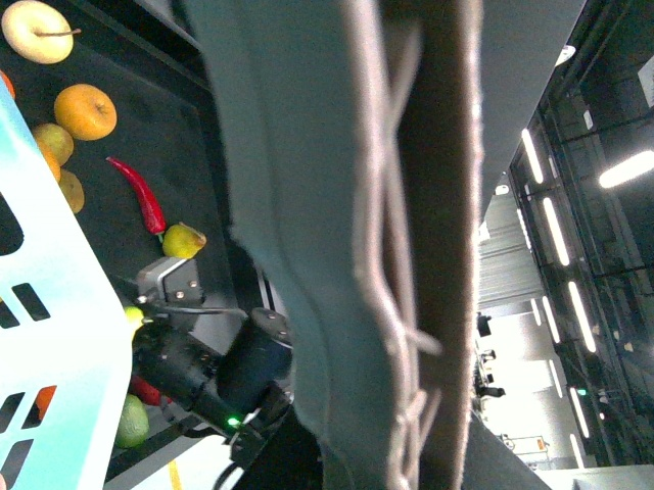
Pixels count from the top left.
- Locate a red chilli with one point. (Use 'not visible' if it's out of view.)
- column 150, row 209
